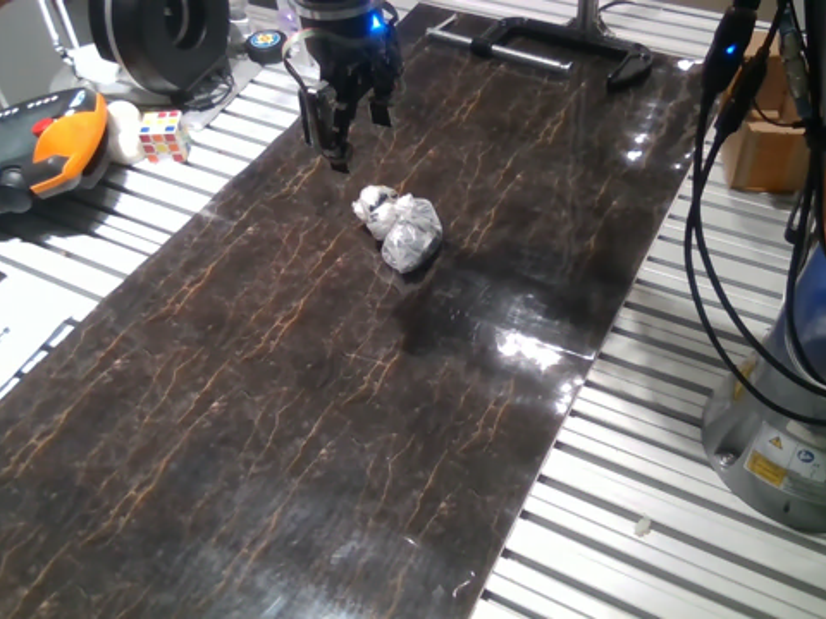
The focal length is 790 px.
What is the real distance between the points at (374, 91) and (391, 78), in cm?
2.3
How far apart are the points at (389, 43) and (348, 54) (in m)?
0.095
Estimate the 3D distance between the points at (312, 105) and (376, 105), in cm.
13.2
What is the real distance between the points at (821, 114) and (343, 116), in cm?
43.3
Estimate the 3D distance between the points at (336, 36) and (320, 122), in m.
0.078
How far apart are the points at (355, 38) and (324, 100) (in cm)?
6.2
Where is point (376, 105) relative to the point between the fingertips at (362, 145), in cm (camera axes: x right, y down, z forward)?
1.3, -4.5, 1.2
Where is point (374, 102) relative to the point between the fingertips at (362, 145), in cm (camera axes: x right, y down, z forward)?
1.1, -4.8, 1.0
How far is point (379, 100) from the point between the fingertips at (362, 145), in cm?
5.2
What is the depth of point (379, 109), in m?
0.846
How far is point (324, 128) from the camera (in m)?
0.737
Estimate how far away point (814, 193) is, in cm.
52.0
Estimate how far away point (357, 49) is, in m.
0.713
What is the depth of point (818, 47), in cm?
48.9
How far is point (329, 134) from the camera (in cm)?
74.8
